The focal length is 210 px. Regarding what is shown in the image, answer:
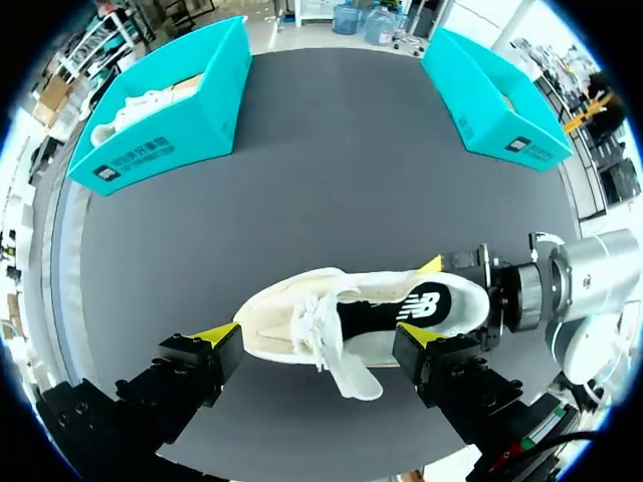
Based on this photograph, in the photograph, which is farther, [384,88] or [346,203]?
[384,88]

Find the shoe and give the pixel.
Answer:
(302, 321)

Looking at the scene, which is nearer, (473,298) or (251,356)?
(473,298)

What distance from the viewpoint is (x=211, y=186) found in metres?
0.293

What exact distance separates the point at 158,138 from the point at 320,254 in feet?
0.968

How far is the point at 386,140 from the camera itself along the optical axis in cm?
30.6

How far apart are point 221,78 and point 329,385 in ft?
1.541

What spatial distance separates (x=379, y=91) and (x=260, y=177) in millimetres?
287

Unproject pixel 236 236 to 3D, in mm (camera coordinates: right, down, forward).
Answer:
(-117, -14, 282)

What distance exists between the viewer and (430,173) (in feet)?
0.981

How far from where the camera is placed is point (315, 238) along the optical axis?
0.927 feet

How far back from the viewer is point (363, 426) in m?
0.243

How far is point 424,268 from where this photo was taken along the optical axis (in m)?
0.244

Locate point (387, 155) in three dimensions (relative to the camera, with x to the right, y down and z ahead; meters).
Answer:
(0.106, -0.144, 0.302)

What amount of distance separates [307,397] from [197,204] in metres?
0.335

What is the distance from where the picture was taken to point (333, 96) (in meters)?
0.319

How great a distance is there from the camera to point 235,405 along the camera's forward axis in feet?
0.808

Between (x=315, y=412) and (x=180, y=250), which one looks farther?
(x=180, y=250)
